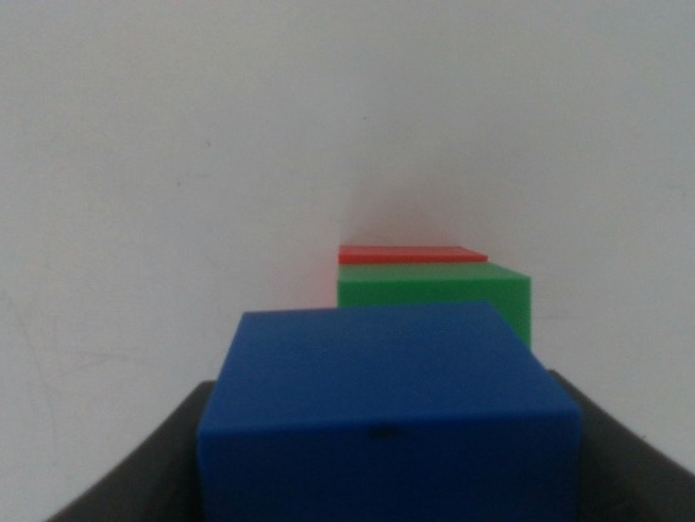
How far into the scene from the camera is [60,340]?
0.265 metres

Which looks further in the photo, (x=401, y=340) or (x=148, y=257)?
(x=148, y=257)

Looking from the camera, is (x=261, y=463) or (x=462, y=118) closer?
(x=261, y=463)

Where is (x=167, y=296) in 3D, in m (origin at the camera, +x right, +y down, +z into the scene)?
(-0.072, 0.014, 0.264)

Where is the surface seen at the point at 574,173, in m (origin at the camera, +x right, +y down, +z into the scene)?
(0.091, -0.035, 0.261)

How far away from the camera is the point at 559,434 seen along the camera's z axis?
95 millimetres

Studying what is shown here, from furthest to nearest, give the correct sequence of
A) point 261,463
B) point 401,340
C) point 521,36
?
point 521,36
point 401,340
point 261,463

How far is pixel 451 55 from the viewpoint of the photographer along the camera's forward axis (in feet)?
0.853

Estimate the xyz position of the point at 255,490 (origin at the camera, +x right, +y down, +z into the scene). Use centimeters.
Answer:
(-1.3, 3.2, 9.1)

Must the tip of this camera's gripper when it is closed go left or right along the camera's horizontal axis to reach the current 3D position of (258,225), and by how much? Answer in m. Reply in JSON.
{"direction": "left", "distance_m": 0.044}

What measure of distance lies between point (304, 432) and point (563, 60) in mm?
220

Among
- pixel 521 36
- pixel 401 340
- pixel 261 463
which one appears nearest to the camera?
pixel 261 463

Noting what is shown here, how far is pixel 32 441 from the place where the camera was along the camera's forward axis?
26.8 cm

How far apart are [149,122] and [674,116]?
0.684 feet

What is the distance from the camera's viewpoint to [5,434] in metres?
0.268

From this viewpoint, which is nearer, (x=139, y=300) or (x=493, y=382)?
(x=493, y=382)

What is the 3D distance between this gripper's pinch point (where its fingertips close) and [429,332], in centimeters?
1.9

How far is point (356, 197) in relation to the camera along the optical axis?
262 mm

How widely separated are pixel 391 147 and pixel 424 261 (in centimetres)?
5.5

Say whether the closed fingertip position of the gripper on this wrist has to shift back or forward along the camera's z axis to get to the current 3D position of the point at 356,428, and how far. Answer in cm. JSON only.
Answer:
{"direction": "back", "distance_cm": 2.9}

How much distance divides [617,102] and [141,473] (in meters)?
0.238

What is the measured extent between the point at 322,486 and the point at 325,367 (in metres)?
0.023

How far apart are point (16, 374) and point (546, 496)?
23.4 cm

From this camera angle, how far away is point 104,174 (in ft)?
0.859

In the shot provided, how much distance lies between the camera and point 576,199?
10.31 inches

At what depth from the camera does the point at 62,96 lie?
0.855 ft

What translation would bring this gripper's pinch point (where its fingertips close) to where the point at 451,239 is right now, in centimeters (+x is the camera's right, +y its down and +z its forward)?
(3.3, -3.8, 14.5)
